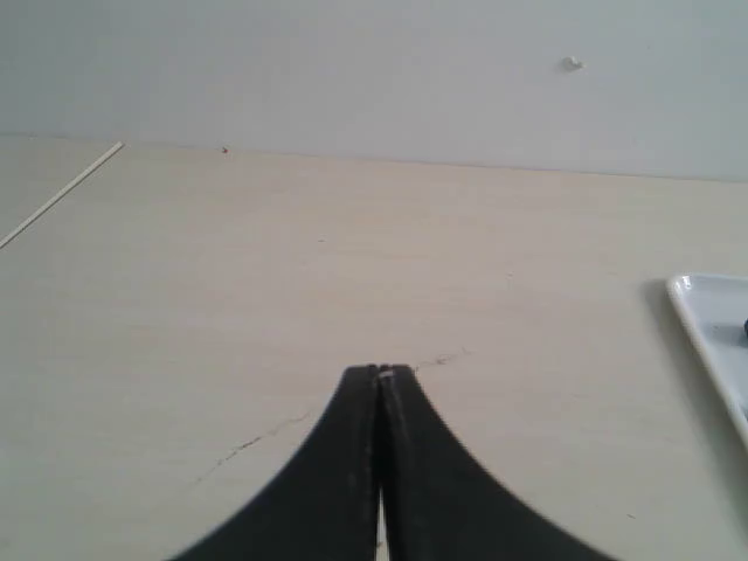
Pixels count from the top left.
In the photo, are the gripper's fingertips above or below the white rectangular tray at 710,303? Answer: below
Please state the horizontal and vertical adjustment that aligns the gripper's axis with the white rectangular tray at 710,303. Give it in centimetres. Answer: right 26.5, then down 12.5
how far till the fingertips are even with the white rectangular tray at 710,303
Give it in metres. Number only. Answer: 0.315
